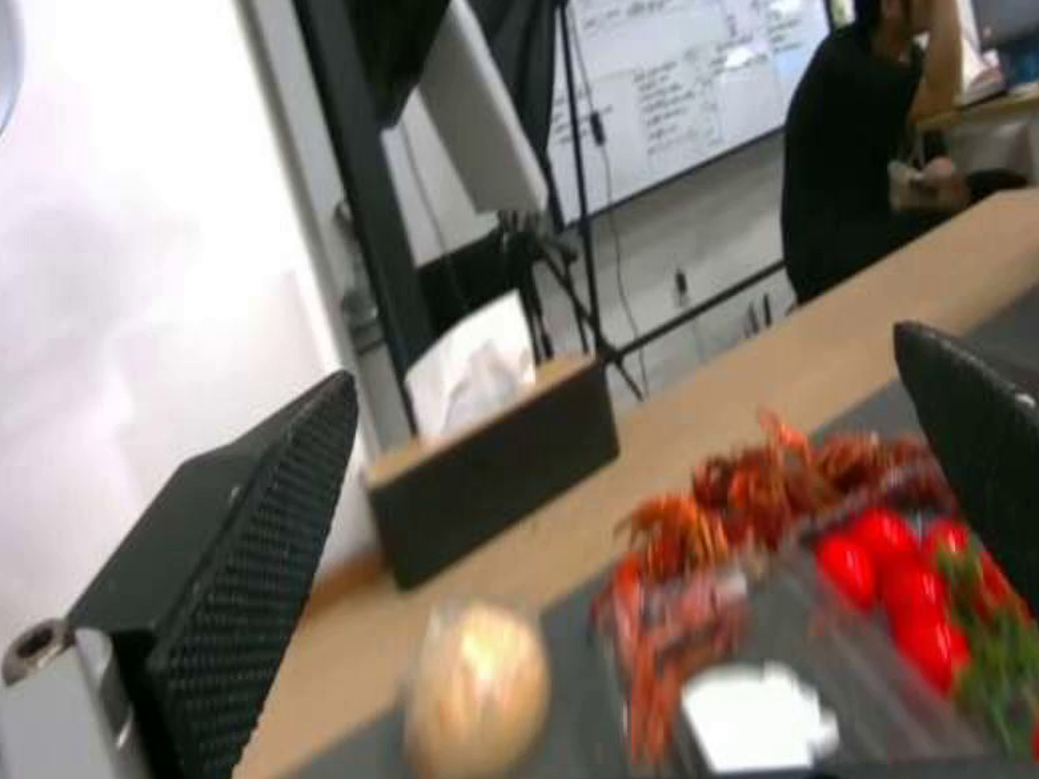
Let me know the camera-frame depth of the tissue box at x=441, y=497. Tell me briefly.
Around 21.6 inches.
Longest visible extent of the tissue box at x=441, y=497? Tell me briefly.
I make the tissue box at x=441, y=497 about 8.8 inches.
